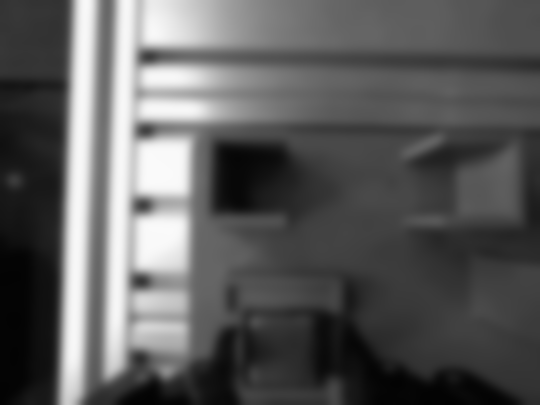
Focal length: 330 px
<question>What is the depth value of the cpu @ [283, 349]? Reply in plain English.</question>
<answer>It's 0.153 meters away.</answer>
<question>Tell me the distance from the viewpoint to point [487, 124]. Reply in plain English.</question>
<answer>Somewhere near 0.176 meters.</answer>
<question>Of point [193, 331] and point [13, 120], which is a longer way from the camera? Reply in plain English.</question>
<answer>Probably point [13, 120].</answer>
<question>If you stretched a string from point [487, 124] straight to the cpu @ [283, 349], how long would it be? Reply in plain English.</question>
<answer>I'd say 0.157 meters.</answer>
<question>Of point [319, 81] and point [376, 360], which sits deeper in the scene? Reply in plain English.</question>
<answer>Point [319, 81] is further.</answer>
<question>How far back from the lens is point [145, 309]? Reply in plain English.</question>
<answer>That's 0.175 meters.</answer>
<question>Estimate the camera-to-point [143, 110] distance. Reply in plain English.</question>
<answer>The depth is 0.178 meters.</answer>
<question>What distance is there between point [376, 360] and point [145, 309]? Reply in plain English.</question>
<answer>Approximately 0.119 meters.</answer>
